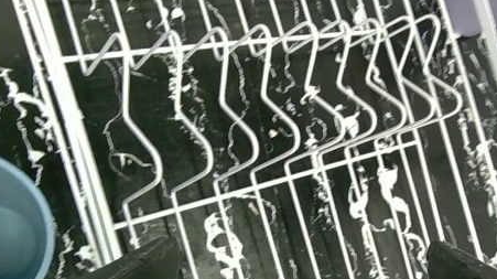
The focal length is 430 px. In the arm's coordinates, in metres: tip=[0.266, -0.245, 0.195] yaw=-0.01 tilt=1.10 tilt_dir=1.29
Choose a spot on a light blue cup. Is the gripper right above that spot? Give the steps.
Light blue cup: at (3, 214)
Where the gripper would land: (186, 257)
Gap right in the picture ≈ -0.113 m
Gap up in the picture ≈ 0.023 m
Picture right, in the arm's axes = (cos(yaw), sin(yaw)) = (cos(-0.01), sin(-0.01)) = (1.000, -0.010)
Picture up, in the arm's axes = (-sin(yaw), cos(yaw)) = (0.010, 1.000)
Move = gap right * picture right + gap up * picture up = -0.113 * (1.000, -0.010) + 0.023 * (0.010, 1.000) = (-0.113, 0.024) m
Goal = tip + move = (0.266, -0.245) + (-0.113, 0.024) = (0.153, -0.221) m
Distance to move = sqrt((-0.113)^2 + 0.024^2) = 0.116 m
Lined up (within 0.02 m)? 0.116 >= 0.02, so no
